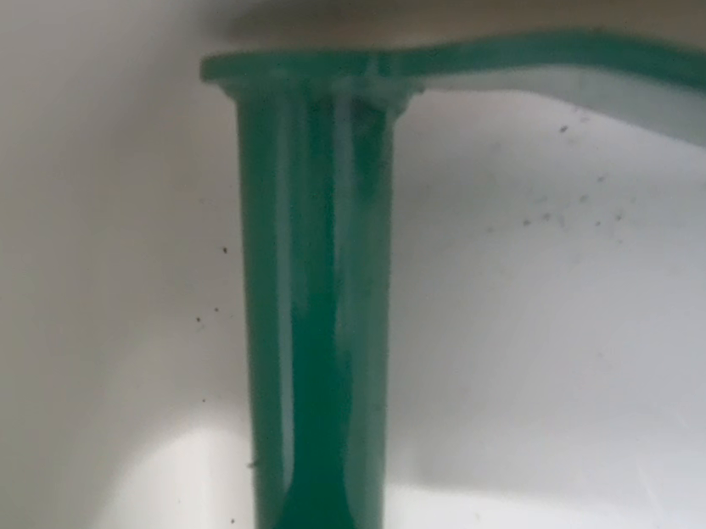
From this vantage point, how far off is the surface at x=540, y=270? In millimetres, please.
101 millimetres
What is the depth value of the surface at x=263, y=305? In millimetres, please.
80 millimetres
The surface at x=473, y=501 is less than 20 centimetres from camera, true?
yes
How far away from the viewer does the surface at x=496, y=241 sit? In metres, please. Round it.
0.10 metres
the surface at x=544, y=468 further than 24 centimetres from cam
no
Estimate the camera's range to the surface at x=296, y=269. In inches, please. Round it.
3 inches
